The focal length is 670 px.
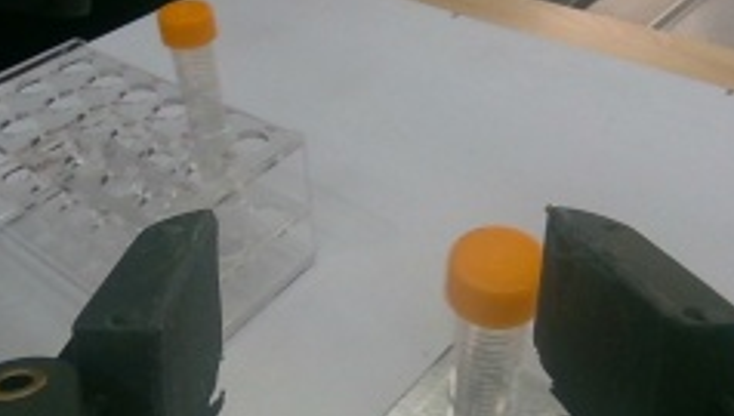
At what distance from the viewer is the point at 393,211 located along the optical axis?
35.1cm

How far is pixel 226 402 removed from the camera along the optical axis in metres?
0.260

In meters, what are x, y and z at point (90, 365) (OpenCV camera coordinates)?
(-0.031, 0.017, 0.071)

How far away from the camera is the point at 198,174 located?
0.264 metres

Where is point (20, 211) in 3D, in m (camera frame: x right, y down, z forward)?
(-0.184, 0.002, 0.347)

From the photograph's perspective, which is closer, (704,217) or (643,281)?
(643,281)

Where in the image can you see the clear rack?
(97, 161)

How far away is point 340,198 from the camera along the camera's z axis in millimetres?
359

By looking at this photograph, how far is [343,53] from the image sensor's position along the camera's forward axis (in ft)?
1.590

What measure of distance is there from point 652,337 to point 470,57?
0.417m

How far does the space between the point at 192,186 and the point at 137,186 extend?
0.92 inches

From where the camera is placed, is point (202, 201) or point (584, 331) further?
point (202, 201)

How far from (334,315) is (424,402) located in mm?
123

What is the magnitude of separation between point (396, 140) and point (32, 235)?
0.679 ft

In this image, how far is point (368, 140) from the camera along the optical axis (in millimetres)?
401

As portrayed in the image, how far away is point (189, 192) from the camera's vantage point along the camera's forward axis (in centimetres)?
25.2

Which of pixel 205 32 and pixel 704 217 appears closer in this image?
pixel 205 32

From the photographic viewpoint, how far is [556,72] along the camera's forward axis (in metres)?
0.458
